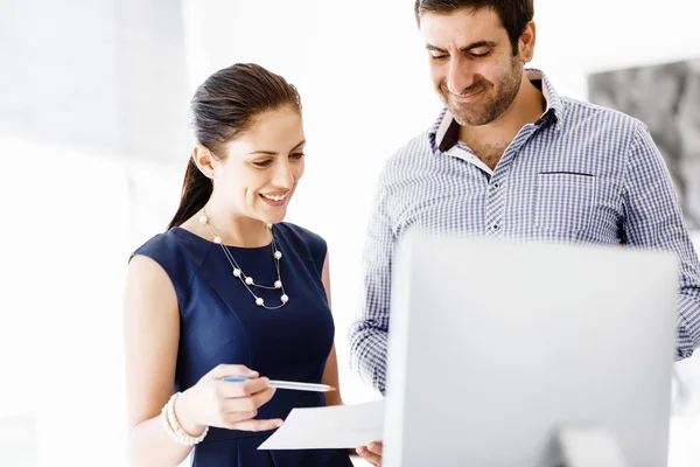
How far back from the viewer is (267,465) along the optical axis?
5.62 ft

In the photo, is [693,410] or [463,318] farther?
[693,410]

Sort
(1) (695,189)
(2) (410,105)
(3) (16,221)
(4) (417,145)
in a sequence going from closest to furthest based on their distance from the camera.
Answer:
(4) (417,145) → (3) (16,221) → (1) (695,189) → (2) (410,105)

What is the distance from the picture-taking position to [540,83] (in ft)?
6.61

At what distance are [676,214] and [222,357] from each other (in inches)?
40.9

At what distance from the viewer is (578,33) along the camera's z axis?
11.1 ft

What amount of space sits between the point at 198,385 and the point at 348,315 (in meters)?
2.47

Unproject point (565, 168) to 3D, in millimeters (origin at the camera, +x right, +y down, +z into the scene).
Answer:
(500, -150, 1830)

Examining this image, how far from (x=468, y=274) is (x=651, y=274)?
226 mm

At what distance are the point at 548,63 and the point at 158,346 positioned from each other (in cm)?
238

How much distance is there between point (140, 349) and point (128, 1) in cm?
219

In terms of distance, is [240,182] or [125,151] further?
[125,151]

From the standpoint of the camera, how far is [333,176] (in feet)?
12.7

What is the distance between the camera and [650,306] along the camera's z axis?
3.01 feet

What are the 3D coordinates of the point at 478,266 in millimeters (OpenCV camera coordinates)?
(143, 37, 874)

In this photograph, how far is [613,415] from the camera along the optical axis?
0.92 m

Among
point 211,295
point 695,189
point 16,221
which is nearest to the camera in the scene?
point 211,295

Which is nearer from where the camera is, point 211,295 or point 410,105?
point 211,295

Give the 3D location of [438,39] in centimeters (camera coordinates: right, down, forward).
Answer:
(20, -45, 182)

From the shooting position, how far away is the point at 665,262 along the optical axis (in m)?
0.93

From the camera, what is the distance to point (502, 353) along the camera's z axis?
2.88 feet

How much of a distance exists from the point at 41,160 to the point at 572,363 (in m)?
2.33

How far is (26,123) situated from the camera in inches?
106
